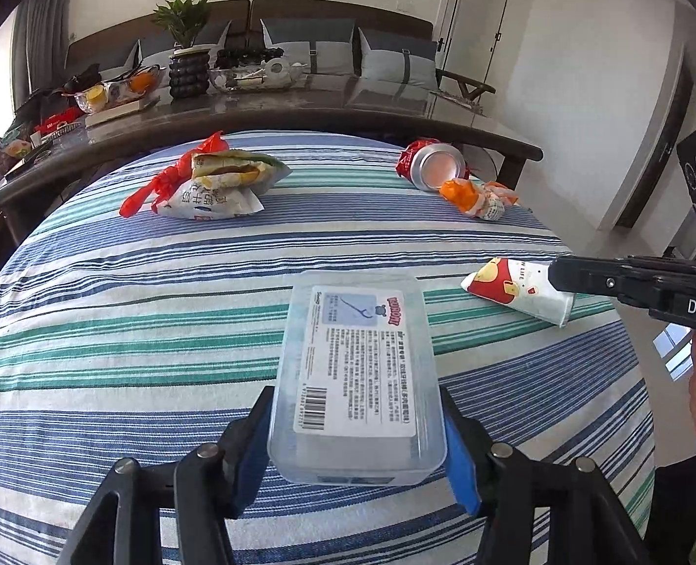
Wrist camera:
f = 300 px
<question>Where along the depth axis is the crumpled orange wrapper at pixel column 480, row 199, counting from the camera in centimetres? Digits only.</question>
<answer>27</answer>
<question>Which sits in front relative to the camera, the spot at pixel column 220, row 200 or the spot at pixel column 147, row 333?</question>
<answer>spot at pixel column 147, row 333</answer>
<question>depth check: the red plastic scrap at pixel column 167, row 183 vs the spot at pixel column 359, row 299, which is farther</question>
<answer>red plastic scrap at pixel column 167, row 183</answer>
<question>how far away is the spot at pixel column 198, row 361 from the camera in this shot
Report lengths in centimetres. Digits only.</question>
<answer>14</answer>
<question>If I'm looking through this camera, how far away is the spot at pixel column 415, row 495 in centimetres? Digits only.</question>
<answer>11</answer>
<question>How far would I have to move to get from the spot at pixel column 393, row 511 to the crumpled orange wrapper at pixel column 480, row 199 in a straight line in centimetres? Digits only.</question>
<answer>27</answer>
